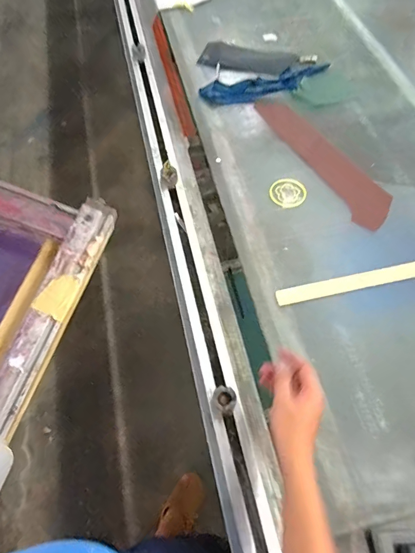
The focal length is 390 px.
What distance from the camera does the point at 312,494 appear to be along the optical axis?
1.422ft

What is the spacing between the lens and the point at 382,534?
545 millimetres

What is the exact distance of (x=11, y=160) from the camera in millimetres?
1967

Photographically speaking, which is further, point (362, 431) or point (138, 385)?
point (138, 385)

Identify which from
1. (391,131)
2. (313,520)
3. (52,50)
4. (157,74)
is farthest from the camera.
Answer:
(52,50)

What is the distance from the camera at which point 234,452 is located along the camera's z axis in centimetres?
60.0

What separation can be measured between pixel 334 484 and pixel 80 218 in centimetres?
53.1

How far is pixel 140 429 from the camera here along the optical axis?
134.1 centimetres

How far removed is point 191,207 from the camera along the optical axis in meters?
0.842

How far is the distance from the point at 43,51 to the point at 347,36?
1.895 m

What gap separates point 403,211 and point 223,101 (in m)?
0.523

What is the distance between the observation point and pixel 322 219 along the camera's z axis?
0.839m

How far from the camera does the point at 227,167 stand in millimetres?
909

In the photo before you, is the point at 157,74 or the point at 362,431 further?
the point at 157,74

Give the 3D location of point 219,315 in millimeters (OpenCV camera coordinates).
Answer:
(23, 74, 734)

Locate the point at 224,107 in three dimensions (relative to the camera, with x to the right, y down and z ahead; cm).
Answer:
(4.4, -43.4, 100.9)

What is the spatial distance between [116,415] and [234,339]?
2.799ft

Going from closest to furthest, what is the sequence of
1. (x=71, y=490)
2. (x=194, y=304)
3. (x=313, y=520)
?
(x=313, y=520) → (x=194, y=304) → (x=71, y=490)

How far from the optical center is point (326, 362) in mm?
687

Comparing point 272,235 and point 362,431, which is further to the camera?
point 272,235

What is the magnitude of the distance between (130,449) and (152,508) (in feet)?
0.648

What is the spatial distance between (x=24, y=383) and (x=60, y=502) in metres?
1.091

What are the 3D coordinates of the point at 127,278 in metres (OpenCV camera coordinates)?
(-0.339, 0.008, 1.652)
